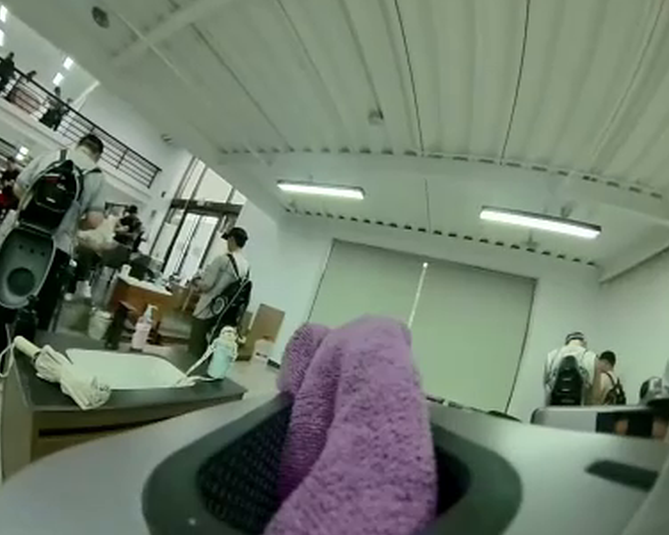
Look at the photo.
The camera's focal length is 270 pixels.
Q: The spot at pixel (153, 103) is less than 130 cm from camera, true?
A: No.
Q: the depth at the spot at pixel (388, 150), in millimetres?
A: About 2580 mm.
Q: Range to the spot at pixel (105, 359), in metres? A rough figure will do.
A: About 0.74 m.
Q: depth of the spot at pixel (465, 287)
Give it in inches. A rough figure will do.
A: About 159 in.
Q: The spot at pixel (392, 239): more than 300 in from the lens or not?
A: No.
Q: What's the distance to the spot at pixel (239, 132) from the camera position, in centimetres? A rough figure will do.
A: About 287 cm.
